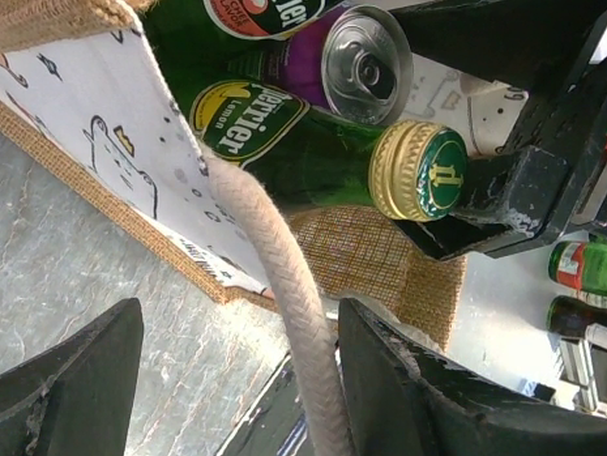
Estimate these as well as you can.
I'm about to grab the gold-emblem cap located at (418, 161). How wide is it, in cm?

2.5 centimeters

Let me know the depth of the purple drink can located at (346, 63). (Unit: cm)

21.1 centimeters

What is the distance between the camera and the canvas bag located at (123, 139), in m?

0.146 meters

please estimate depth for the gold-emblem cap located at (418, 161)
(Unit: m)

0.134 meters

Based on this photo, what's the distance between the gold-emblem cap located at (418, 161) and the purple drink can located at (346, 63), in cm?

9.4 centimeters

